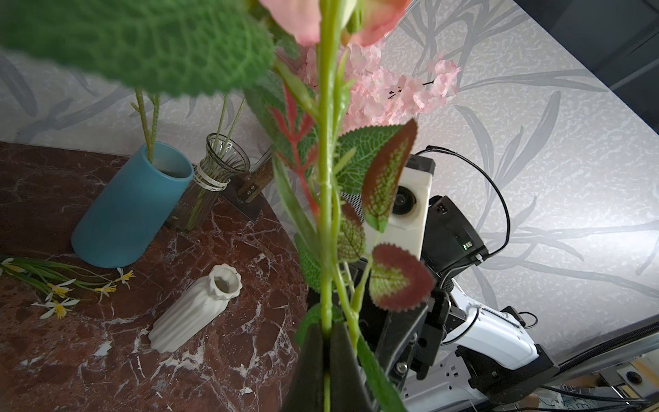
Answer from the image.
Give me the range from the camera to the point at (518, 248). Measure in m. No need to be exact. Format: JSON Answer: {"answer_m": 0.65}
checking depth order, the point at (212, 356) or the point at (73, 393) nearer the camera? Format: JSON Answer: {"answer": "point at (73, 393)"}
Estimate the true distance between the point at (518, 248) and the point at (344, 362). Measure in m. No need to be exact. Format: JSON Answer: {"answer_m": 0.79}
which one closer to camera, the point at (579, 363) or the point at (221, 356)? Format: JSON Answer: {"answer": "point at (221, 356)"}
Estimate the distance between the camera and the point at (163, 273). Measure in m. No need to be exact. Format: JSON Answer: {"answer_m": 0.46}
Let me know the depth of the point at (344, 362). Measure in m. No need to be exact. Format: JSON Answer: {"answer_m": 0.07}
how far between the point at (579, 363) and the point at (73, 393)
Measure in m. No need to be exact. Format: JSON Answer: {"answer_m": 1.00}
